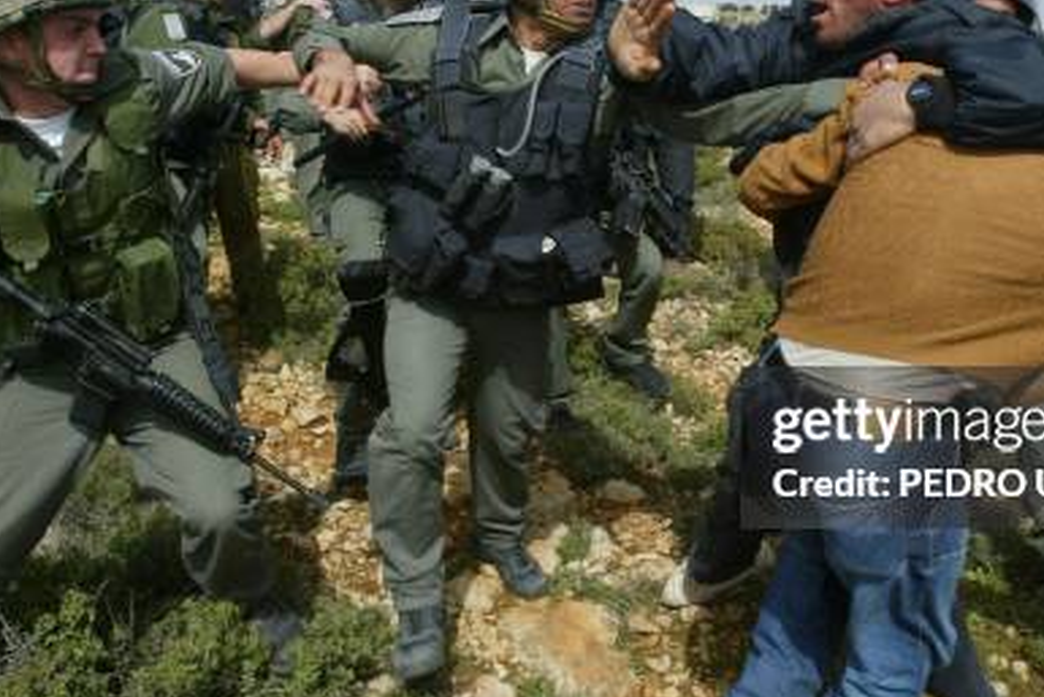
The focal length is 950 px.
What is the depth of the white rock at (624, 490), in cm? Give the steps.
Endpoints: (597, 487), (646, 496)
Real size ≈ 22.7 cm
Apparent size = √((646 - 597)² + (496 - 487)²) = 50 px
Depth = focal length × real size / apparent size = 950 × 22.7 / 50 = 431.3 cm
